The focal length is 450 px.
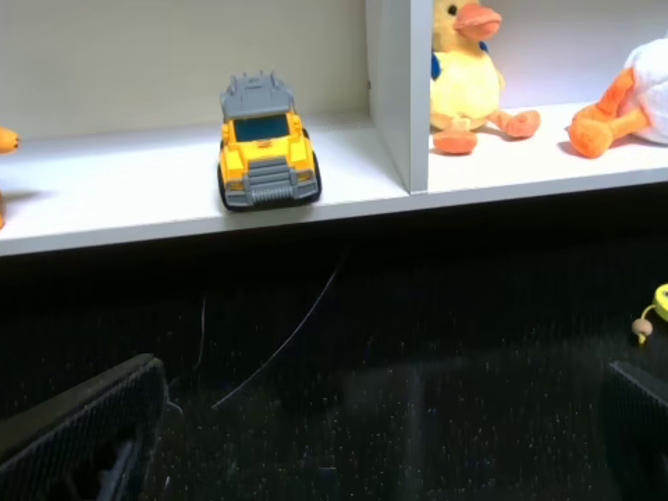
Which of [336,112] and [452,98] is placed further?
[336,112]

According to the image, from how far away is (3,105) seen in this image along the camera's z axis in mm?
420

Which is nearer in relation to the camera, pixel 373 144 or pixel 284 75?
pixel 373 144

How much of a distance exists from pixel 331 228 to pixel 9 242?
265mm

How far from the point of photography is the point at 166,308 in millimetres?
374

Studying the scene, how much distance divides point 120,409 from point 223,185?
212 millimetres

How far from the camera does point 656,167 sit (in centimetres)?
29.8

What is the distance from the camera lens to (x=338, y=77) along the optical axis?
433 millimetres

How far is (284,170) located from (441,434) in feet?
0.58

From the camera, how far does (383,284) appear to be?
14.86 inches

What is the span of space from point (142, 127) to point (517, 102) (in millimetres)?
360

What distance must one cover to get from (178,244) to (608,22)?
1.489ft

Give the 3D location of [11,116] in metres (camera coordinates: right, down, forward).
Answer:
(-0.297, -0.124, 0.426)

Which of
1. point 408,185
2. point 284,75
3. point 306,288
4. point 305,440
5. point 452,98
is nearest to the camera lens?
point 305,440

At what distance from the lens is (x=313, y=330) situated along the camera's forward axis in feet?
1.11

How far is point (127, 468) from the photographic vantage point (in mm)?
89

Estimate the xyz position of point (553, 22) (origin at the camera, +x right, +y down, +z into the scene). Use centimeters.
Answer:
(19.5, -20.2, 38.9)

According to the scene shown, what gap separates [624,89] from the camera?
318 millimetres

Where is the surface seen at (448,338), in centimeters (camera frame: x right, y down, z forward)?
(8.2, 6.3, 31.8)

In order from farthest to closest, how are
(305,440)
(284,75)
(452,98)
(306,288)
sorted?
(284,75) > (306,288) > (452,98) > (305,440)

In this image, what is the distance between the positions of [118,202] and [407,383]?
0.769ft

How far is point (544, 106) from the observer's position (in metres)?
0.42

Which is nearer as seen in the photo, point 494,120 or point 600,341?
point 600,341
